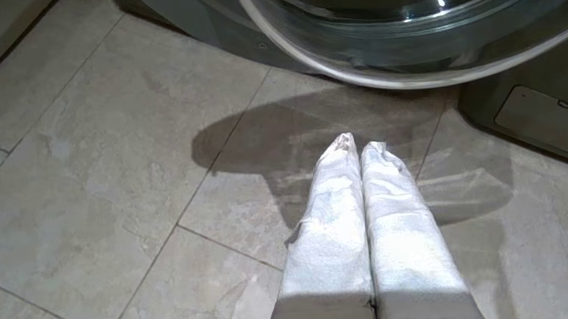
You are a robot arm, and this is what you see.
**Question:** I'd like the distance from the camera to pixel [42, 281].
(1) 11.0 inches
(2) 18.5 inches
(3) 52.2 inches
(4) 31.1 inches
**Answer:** (4) 31.1 inches

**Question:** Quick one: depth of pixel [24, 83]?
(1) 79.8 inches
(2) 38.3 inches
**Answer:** (2) 38.3 inches

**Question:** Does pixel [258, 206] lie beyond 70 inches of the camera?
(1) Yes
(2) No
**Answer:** (2) No

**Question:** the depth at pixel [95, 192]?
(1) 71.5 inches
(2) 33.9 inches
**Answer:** (2) 33.9 inches

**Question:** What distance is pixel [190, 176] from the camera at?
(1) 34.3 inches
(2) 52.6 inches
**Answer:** (1) 34.3 inches

